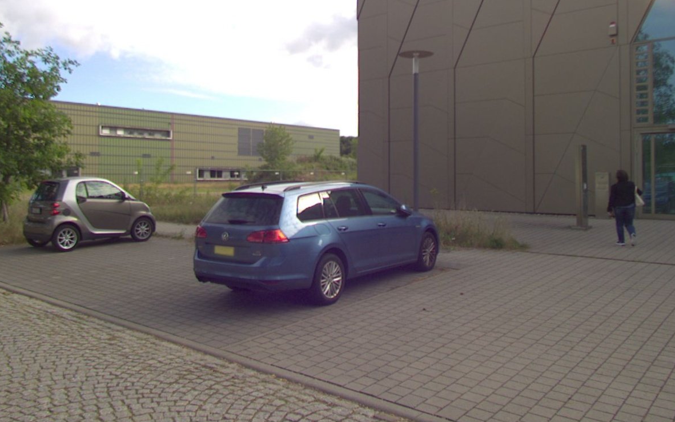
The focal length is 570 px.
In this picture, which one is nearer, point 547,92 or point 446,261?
point 446,261

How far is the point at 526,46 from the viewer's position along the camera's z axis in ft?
60.0

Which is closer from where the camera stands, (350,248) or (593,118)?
(350,248)

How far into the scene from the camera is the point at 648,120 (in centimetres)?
1635

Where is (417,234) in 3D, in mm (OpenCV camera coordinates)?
(1190, 334, 8730)

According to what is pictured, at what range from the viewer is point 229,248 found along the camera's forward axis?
6.74 metres

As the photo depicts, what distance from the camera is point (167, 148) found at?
3058 inches

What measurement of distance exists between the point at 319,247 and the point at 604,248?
7.11 metres

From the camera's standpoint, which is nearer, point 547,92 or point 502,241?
point 502,241

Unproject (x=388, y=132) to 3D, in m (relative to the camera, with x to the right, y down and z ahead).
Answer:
(1.92, -2.94, 21.74)

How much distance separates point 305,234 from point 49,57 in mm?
11420

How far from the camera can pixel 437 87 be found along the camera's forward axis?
20.3 meters

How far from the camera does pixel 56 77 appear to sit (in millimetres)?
14510

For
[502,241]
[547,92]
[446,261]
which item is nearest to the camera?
[446,261]

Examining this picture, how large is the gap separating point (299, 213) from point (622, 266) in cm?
557

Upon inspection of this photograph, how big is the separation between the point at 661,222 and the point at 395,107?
9.54 meters

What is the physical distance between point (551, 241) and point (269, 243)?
311 inches

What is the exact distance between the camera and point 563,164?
17825 mm

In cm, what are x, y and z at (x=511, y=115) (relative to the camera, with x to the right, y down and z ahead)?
(567, -303, 1873)

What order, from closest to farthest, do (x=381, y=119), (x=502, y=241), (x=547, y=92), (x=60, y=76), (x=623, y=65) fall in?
1. (x=502, y=241)
2. (x=60, y=76)
3. (x=623, y=65)
4. (x=547, y=92)
5. (x=381, y=119)

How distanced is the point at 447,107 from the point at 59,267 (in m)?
14.1

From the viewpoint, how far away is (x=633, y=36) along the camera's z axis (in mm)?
16466

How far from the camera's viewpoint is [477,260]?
405 inches
